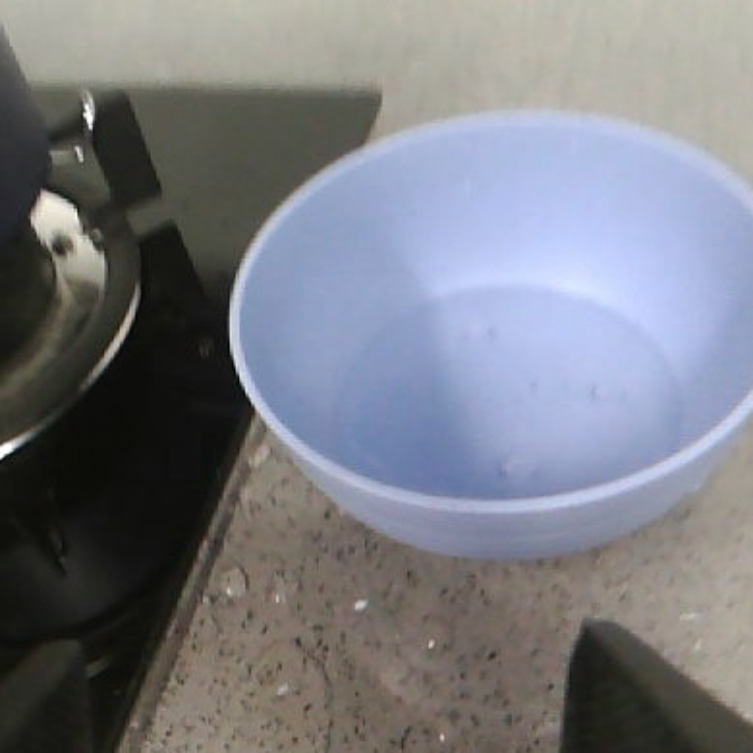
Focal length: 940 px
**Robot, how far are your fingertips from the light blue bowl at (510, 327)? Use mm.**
approx. 225 millimeters

